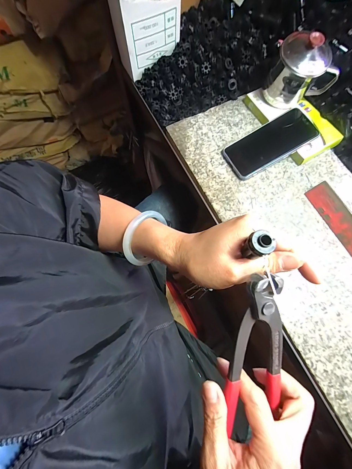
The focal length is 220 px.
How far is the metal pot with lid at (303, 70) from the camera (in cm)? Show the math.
Opposite edges: (294, 31), (294, 105)
Actual span across the view ~ 12.8 cm
Span in the image = 105 - 31 = 74 px
Distance = focal length * actual span / span in the image = 220 * 12.8 / 74 = 38.1 cm
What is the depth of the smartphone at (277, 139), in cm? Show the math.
Opposite edges: (230, 167), (310, 120)
Actual span across the view ~ 16.6 cm
Span in the image = sqrt((310 - 230)**2 + (167 - 120)**2) = 93 px
Distance = focal length * actual span / span in the image = 220 * 16.6 / 93 = 39.3 cm
